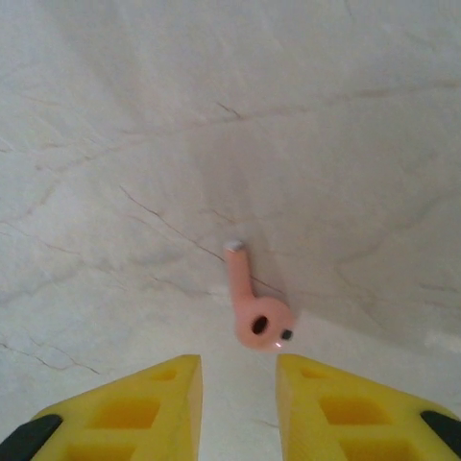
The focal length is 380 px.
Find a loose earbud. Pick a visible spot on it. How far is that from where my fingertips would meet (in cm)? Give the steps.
Where the fingertips would meet: at (237, 374), depth ~ 9.3 cm
Loose earbud: at (255, 309), depth ~ 10.9 cm
Forward = object depth - fingertip depth = 10.9 - 9.3 = 1.6 cm
Right of the fingertips ~ 0.6 cm
Down from the fingertips ~ -1.3 cm
Total distance = sqrt(forward**2 + right**2 + down**2) = sqrt(1.6**2 + 0.6**2 + (-1.3)**2) = 2.1 cm
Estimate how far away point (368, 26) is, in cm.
8.4
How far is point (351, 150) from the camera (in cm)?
9.2
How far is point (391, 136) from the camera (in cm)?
8.8
